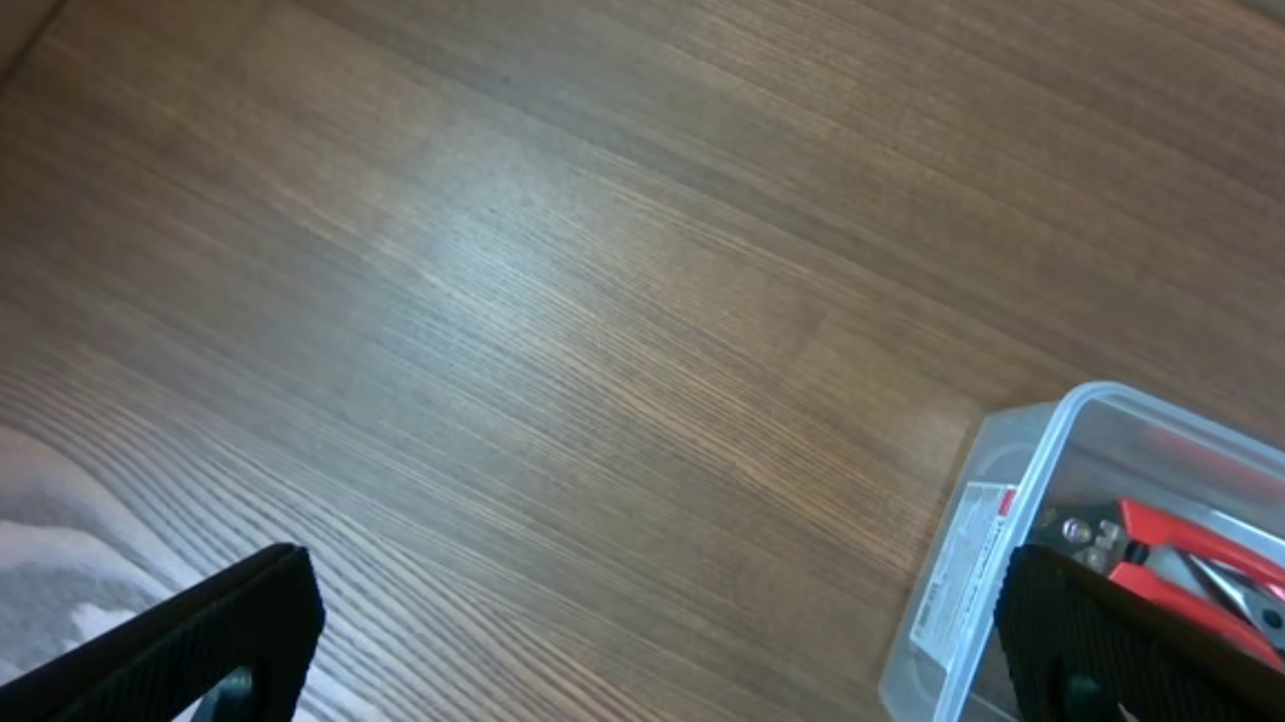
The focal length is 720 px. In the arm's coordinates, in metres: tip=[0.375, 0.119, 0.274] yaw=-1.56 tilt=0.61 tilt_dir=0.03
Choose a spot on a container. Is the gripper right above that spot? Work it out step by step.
Container: pixel (1092, 447)
Spot straight below the gripper: (667, 470)
Gap right in the image ~ 0.225 m
Gap up in the image ~ 0.015 m
Image right, in the arm's axes = (cos(yaw), sin(yaw)) = (cos(-1.56), sin(-1.56)) = (0.011, -1.000)
Image up, in the arm's axes = (-sin(yaw), cos(yaw)) = (1.000, 0.011)
Move = gap right * image right + gap up * image up = 0.225 * (0.011, -1.000) + 0.015 * (1.000, 0.011) = (0.017, -0.225) m
Goal = tip + move = (0.375, 0.119) + (0.017, -0.225) = (0.392, -0.106) m
Distance to move = sqrt(0.017**2 + (-0.225)**2) = 0.226 m
Lined up (within 0.02 m)? 0.226 >= 0.02, so no
